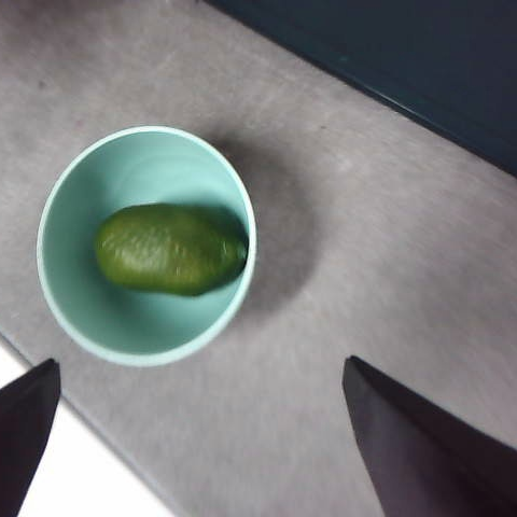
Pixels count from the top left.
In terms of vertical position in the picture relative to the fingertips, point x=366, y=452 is further down.
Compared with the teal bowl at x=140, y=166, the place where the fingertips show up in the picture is lower.
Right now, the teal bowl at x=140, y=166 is 0.18 m from the gripper tips.
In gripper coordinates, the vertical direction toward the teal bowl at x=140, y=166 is up.
